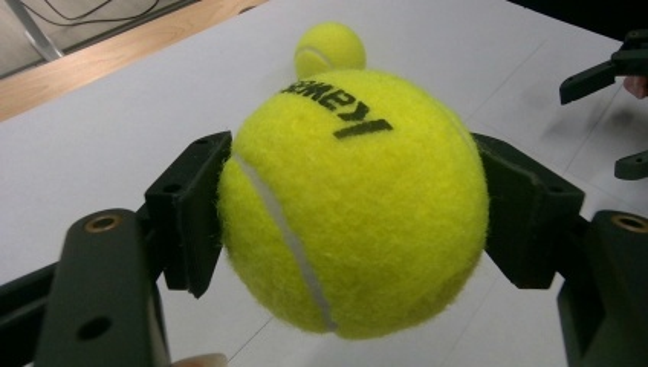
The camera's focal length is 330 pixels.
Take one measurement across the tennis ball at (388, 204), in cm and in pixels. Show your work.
Physical size ≈ 6.7 cm
Endpoints: (217, 204), (486, 204)
Size in the image = 486 − 217 = 269 px
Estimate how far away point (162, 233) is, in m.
0.08
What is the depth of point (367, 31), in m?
0.40
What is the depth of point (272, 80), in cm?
34.3
